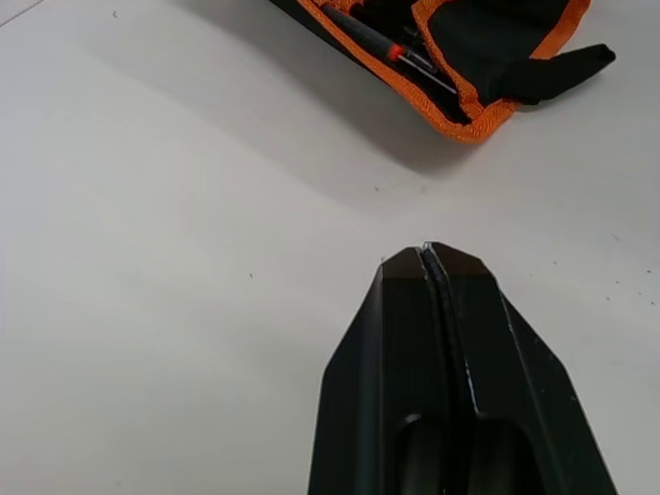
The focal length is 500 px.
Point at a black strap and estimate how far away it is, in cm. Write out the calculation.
Location: (550, 69)
Opposite edges: (550, 58), (557, 96)
Size in pixels = sqrt((557 - 550)^2 + (96 - 58)^2) = 39 px
Actual size: about 1.7 cm
Depth = focal length * actual size / size in pixels = 500 * 1.7 / 39 = 21.8 cm
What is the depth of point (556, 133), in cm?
20.6
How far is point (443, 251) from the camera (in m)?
0.086
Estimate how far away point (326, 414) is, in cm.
6.2
